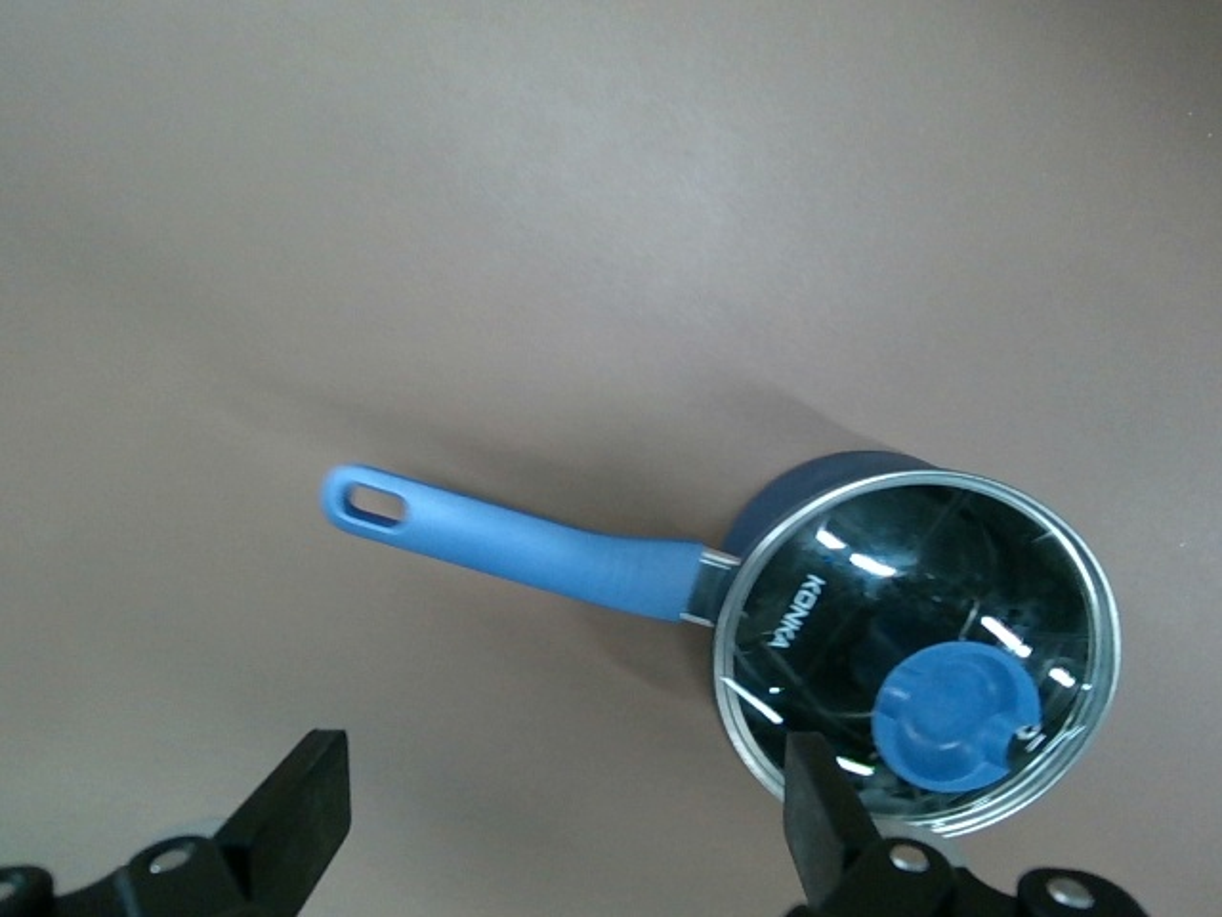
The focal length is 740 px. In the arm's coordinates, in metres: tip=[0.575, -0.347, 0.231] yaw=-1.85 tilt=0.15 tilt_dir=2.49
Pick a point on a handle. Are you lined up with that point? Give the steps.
Handle: pixel (625, 574)
Where the gripper would land: (611, 532)
Offset right in the image: about 0.006 m
Offset up in the image: about -0.017 m
Image right, in the arm's axes = (cos(yaw), sin(yaw)) = (cos(-1.85), sin(-1.85)) = (-0.276, -0.961)
Image up, in the arm's axes = (-sin(yaw), cos(yaw)) = (0.961, -0.276)
Move = offset right * image right + offset up * image up = 0.006 * (-0.276, -0.961) + (-0.017) * (0.961, -0.276) = (-0.018, -0.001) m
New position = tip + move = (0.575, -0.347) + (-0.018, -0.001) = (0.557, -0.348) m
Length of the move = sqrt((-0.018)^2 + (-0.001)^2) = 0.018 m
Lined up (within 0.02 m)? 0.018 < 0.02, so yes
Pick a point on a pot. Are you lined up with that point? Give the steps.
Pot: pixel (905, 610)
Where the gripper would land: (611, 532)
Offset right in the image: about 0.124 m
Offset up in the image: about -0.035 m
Image right, in the arm's axes = (cos(yaw), sin(yaw)) = (cos(-1.85), sin(-1.85)) = (-0.276, -0.961)
Image up, in the arm's axes = (-sin(yaw), cos(yaw)) = (0.961, -0.276)
Move = offset right * image right + offset up * image up = 0.124 * (-0.276, -0.961) + (-0.035) * (0.961, -0.276) = (-0.068, -0.110) m
New position = tip + move = (0.575, -0.347) + (-0.068, -0.110) = (0.507, -0.457) m
Length of the move = sqrt((-0.068)^2 + (-0.110)^2) = 0.129 m
Lined up (within 0.02 m)? 0.129 >= 0.02, so no
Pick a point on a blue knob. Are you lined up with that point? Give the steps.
Blue knob: pixel (951, 705)
Where the gripper would land: (611, 532)
Offset right in the image: about 0.131 m
Offset up in the image: about -0.056 m
Image right, in the arm's axes = (cos(yaw), sin(yaw)) = (cos(-1.85), sin(-1.85)) = (-0.276, -0.961)
Image up, in the arm's axes = (-sin(yaw), cos(yaw)) = (0.961, -0.276)
Move = offset right * image right + offset up * image up = 0.131 * (-0.276, -0.961) + (-0.056) * (0.961, -0.276) = (-0.090, -0.110) m
New position = tip + move = (0.575, -0.347) + (-0.090, -0.110) = (0.485, -0.457) m
Length of the move = sqrt((-0.090)^2 + (-0.110)^2) = 0.142 m
Lined up (within 0.02 m)? 0.142 >= 0.02, so no
